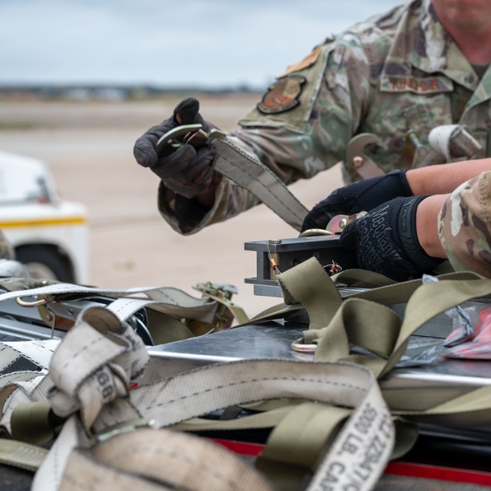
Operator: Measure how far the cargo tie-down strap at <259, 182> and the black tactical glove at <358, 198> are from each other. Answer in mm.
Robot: roughly 257 mm
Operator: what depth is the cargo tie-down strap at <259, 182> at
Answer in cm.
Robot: roughly 272.2 cm
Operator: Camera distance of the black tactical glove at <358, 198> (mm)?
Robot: roughly 2547 mm
